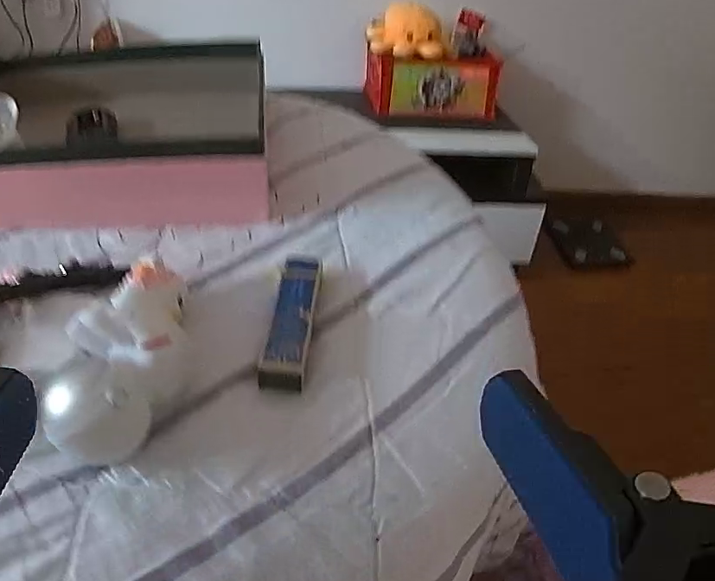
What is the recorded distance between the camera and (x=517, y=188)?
1256mm

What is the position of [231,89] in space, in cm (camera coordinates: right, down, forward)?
(-11.8, -19.4, 47.9)

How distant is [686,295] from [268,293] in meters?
1.638

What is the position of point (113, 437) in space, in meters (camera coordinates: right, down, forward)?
(-0.085, 0.055, 0.173)

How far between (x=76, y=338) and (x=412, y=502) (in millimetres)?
148

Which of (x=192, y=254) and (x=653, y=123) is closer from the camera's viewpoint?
(x=192, y=254)

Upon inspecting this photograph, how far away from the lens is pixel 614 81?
149.7 centimetres

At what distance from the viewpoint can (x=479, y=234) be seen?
1.086ft

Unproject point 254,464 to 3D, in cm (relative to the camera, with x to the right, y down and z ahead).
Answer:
(-3.7, 6.7, 19.3)

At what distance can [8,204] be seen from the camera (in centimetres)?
28.0

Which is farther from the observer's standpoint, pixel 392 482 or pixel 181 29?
pixel 181 29

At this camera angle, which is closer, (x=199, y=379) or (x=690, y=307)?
(x=199, y=379)

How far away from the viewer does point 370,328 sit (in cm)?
25.8

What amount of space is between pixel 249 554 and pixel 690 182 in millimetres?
2191

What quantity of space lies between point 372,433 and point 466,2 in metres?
1.398

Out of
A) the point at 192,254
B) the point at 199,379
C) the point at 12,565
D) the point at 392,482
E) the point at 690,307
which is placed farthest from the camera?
the point at 690,307

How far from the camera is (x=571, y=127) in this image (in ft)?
5.186

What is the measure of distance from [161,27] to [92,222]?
1165mm

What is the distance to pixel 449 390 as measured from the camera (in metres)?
0.231

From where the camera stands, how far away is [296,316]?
242 mm

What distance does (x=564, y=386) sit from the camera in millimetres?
1184

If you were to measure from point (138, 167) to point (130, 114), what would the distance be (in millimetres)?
189

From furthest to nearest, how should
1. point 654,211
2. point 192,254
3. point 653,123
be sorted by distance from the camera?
point 654,211 > point 653,123 > point 192,254
